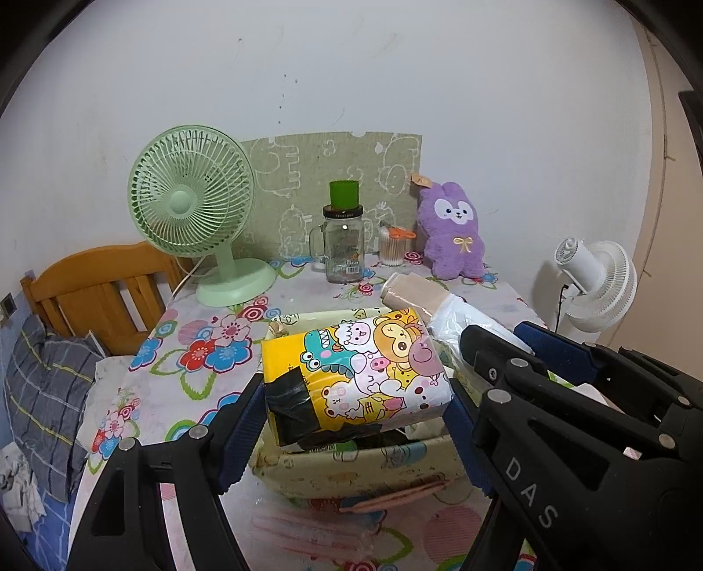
Which of the two, the glossy cartoon-printed pack at (358, 371) or the point at (253, 157), is further from the camera?
Answer: point at (253, 157)
Say the depth of the point at (191, 122). Measure in millimetres. Just the number.
Answer: 403
depth of the point at (391, 518)
Measure in millimetres. Just the number.
Answer: 181
closest to cam between the point at (530, 485) and the point at (333, 157)?
Answer: point at (530, 485)
Is the point at (386, 178) less than 1000 millimeters away from where the picture was taken? Write 1 for yes and 0 for no.
Answer: 1
What is the true 3D distance from the point at (253, 157) to the glossy cartoon-printed pack at (358, 371) (millimetres)? Just the number.
Answer: 553
